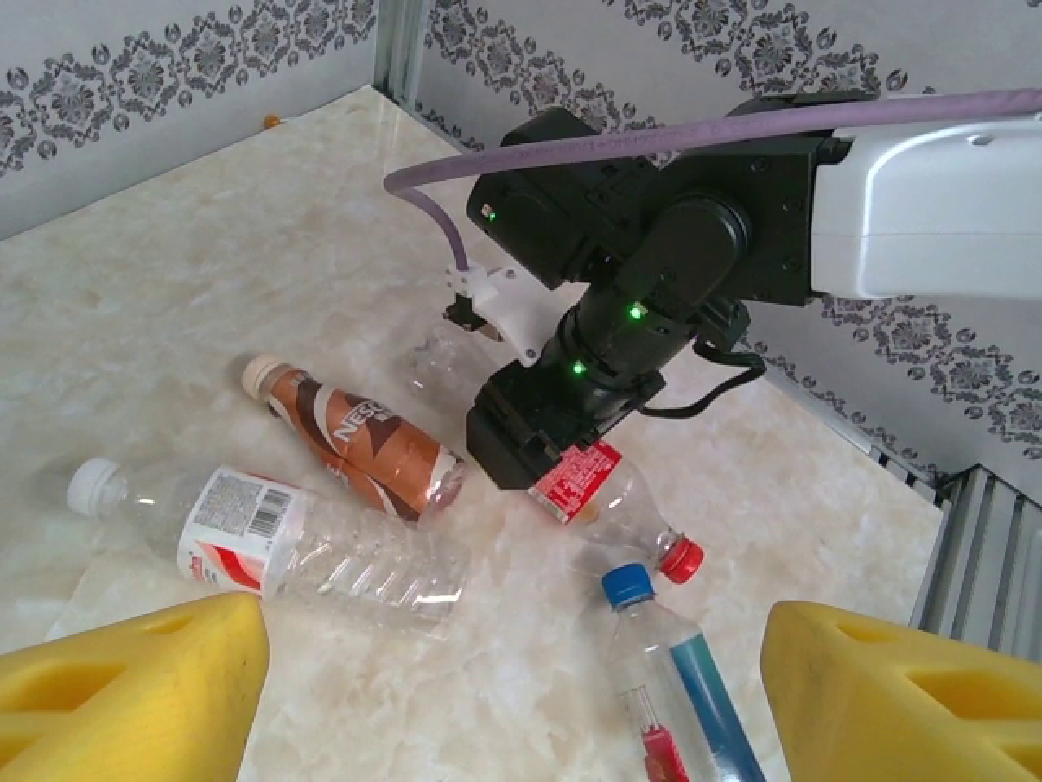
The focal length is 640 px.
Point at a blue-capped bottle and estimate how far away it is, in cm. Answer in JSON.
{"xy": [668, 683], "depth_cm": 38.9}
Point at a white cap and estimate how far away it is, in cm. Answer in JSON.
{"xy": [91, 476], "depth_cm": 35.3}
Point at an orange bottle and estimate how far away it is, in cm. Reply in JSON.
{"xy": [388, 460], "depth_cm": 38.9}
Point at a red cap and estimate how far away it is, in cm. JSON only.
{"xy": [681, 562], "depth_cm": 42.0}
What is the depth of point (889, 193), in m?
0.200
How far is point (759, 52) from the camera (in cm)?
50.5
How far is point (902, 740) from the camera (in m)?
0.063
